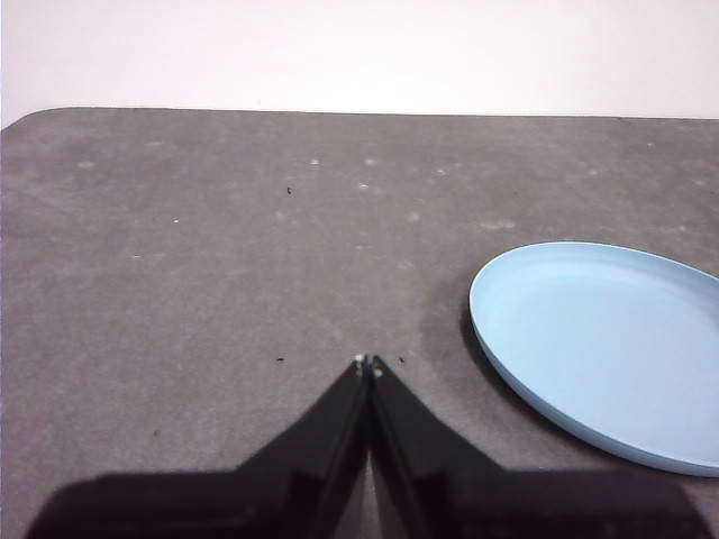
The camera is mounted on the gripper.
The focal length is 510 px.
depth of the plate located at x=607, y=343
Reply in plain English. The distance between the camera and the plate located at x=607, y=343 comes out to 33.0cm.
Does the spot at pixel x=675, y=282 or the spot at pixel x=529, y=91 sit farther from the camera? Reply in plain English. Of the spot at pixel x=675, y=282 and the spot at pixel x=529, y=91, the camera is farther from the spot at pixel x=529, y=91.
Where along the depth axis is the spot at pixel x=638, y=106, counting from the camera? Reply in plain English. The range from the camera to the spot at pixel x=638, y=106 is 81.6cm.
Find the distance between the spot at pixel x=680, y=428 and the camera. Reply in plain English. In camera coordinates, the spot at pixel x=680, y=428 has a depth of 27.2cm.
